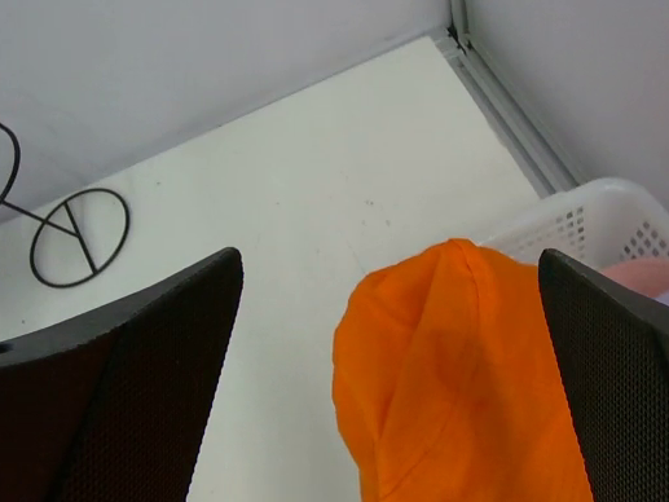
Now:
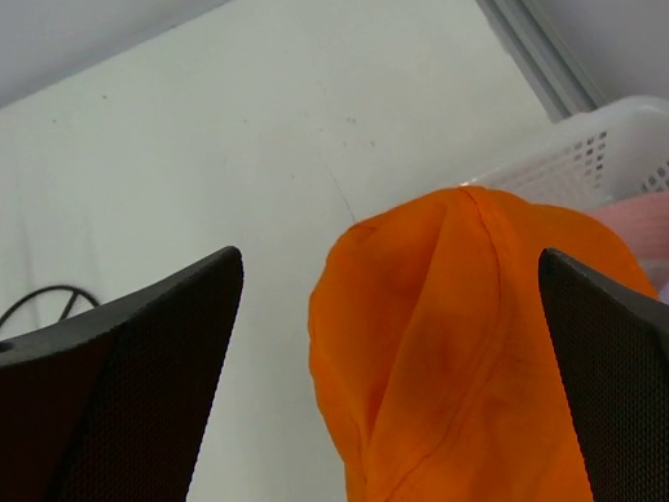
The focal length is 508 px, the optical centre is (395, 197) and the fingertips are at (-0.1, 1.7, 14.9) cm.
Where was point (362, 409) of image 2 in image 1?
[375, 417]
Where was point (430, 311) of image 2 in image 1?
[426, 336]
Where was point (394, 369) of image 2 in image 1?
[399, 380]
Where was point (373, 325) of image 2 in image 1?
[383, 349]
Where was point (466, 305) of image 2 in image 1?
[454, 329]
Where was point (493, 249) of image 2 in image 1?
[474, 283]
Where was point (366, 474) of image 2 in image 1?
[378, 470]
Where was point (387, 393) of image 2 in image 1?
[394, 402]
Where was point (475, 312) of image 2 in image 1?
[462, 335]
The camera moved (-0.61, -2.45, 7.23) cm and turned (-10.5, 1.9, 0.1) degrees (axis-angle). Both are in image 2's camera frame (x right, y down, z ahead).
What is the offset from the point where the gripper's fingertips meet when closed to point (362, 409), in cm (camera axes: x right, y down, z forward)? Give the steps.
Match in image 1: (375, 417)
Lens distortion: small
With the camera's turn undone = (375, 417) rotated by (10.5, -1.9, -0.1) degrees = (360, 314)
Disparity in y = 314 - 409 = -95 px
Pixels from centre = 314 - 197 = 117 px
Depth = (focal length * move down - pixels from centre * move ahead) / disparity = (508 * (-2.45) - 117 * 7.23) / (-95) = (-1244.6 - 845.91) / (-95) = -2090.51 / (-95) = 22.0 cm
Right of the camera = (x - centre x) * depth / focal length = (362 - 395) * 22.0 / 508 = -1.4 cm
Down from the camera = (y - centre y) * depth / focal length = (409 - 197) * 22.0 / 508 = 9.2 cm
Offset = (right, down, depth) - fingertips = (-1.4, 9.2, 22.0) - (-0.1, 1.7, 14.9) = (-1.3, 7.5, 7.1) cm
Between the fingers? no
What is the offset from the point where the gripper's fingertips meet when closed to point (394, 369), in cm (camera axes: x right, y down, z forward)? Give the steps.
Match in image 1: (399, 380)
Lens distortion: small
With the camera's turn undone = (399, 380) rotated by (10.5, -1.9, -0.1) degrees = (383, 280)
Disparity in y = 280 - 369 = -89 px
Pixels from centre = 280 - 197 = 83 px
Depth = (focal length * move down - pixels from centre * move ahead) / disparity = (508 * (-2.45) - 83 * 7.23) / (-89) = (-1244.6 - 600.09) / (-89) = -1844.69 / (-89) = 20.7 cm
Right of the camera = (x - centre x) * depth / focal length = (394 - 395) * 20.7 / 508 = 0.0 cm
Down from the camera = (y - centre y) * depth / focal length = (369 - 197) * 20.7 / 508 = 7.0 cm
Offset = (right, down, depth) - fingertips = (0.0, 7.0, 20.7) - (-0.1, 1.7, 14.9) = (0.1, 5.3, 5.8) cm
Between the fingers? no
